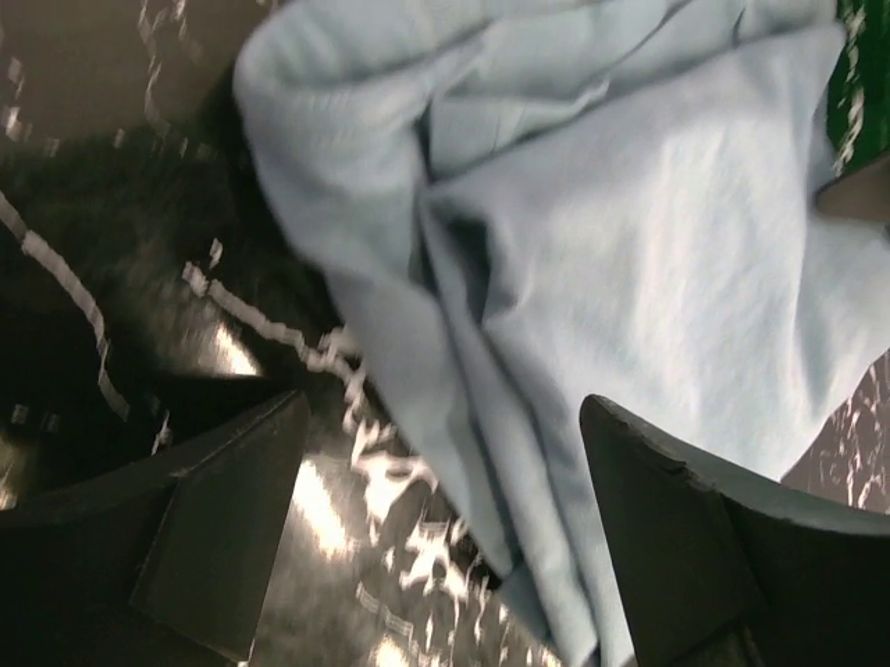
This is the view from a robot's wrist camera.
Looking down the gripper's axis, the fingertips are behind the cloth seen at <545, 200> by 0.032 m.
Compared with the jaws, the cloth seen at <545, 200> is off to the right.
